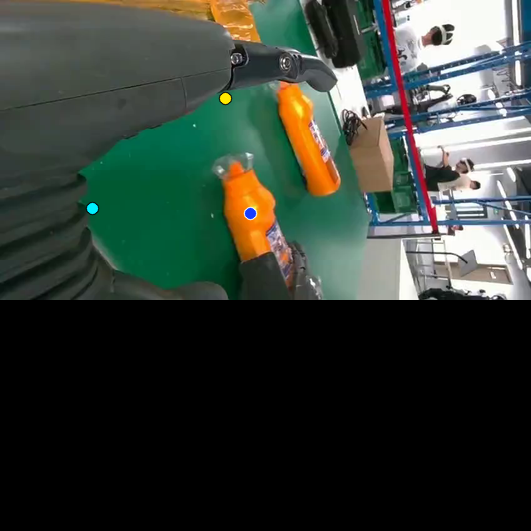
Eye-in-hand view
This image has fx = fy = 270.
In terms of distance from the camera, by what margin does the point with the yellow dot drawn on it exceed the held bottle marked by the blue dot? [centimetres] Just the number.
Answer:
7.9
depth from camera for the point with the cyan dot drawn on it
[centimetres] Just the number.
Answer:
25.5
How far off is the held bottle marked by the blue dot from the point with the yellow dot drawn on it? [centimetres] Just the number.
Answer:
19.7
